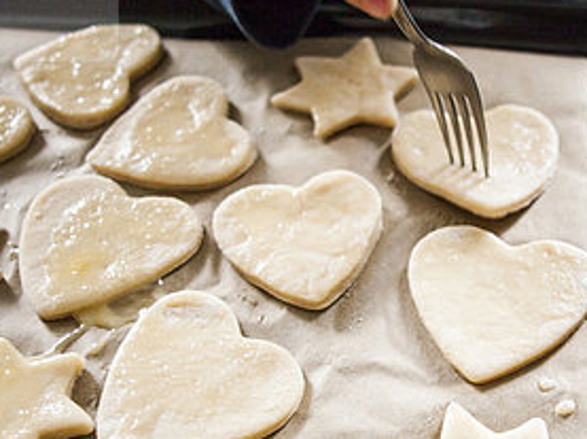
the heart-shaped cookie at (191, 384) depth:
40.9 cm
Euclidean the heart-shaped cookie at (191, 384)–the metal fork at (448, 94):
14.3 cm
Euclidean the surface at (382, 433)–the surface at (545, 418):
5.3 cm
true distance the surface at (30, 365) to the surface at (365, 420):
11.1 cm
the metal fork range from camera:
45.8 cm
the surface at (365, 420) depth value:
40.2 cm
